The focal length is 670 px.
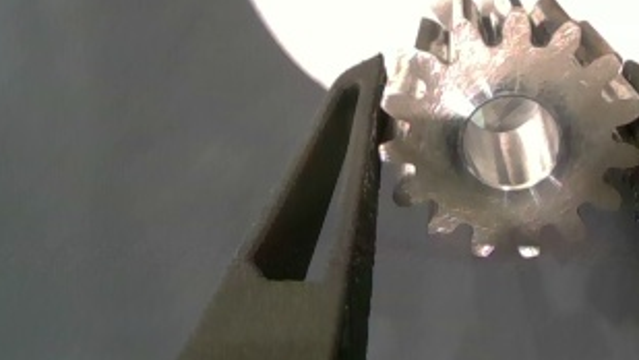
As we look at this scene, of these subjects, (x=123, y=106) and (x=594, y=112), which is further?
(x=123, y=106)

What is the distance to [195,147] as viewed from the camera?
208mm

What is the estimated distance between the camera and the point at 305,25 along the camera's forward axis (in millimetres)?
186

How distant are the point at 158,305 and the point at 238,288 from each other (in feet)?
0.489

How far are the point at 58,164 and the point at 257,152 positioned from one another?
0.194ft

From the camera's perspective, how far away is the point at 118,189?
0.705 ft

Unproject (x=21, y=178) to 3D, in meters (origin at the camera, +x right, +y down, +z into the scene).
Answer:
(-0.087, -0.001, 0.219)

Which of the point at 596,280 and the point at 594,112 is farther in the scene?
the point at 596,280

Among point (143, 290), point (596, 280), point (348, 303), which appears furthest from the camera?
point (143, 290)

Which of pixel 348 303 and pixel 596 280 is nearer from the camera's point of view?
pixel 348 303

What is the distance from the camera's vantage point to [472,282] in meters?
0.207

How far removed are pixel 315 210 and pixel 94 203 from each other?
0.457 feet

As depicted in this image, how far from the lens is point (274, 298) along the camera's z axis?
0.256ft

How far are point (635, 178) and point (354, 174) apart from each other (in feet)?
0.157

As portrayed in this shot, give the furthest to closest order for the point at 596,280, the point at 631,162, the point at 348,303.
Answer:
1. the point at 596,280
2. the point at 631,162
3. the point at 348,303

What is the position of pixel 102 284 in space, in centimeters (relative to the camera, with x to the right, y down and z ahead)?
(-6.4, 3.1, 22.3)

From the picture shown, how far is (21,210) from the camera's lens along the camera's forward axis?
0.726 ft

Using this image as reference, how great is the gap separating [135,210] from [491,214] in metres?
0.136

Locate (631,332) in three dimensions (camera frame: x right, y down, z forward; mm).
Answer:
(97, 48, 202)

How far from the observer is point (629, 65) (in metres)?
0.105

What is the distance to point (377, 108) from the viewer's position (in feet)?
0.346

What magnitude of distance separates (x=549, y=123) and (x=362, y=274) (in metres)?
0.039

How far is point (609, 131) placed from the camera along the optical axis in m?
0.098
